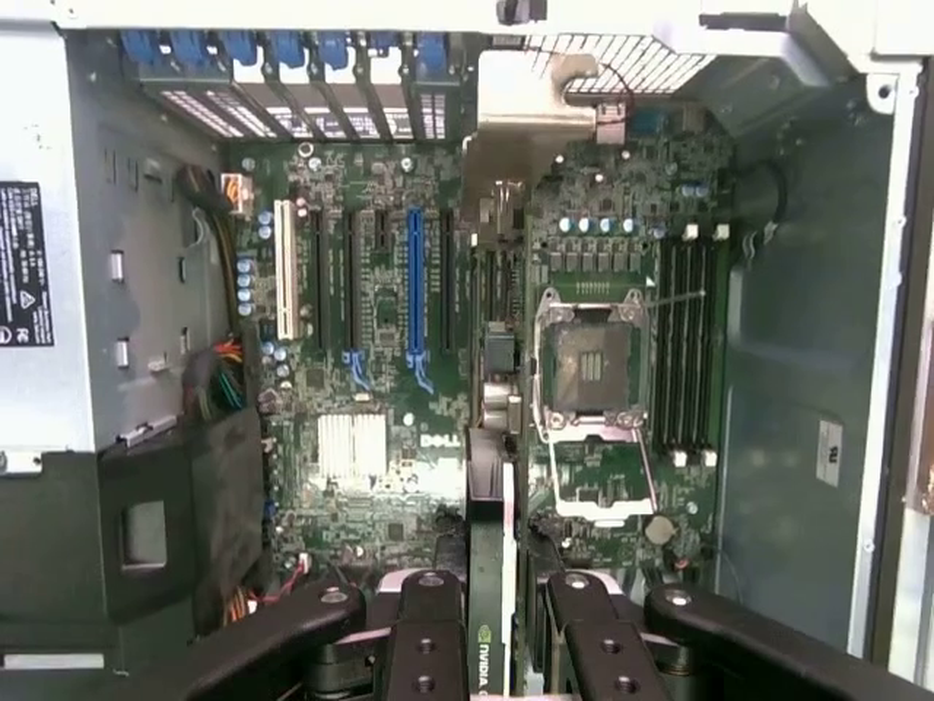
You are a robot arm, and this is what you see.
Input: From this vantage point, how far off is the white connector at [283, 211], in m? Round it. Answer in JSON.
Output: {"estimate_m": 0.35}
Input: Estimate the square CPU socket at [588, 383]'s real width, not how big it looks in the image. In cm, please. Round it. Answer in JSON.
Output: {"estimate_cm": 5}
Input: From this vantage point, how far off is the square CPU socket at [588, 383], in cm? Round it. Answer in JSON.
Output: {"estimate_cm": 38}
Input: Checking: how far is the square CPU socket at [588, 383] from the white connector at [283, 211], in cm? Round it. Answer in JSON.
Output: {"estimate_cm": 22}
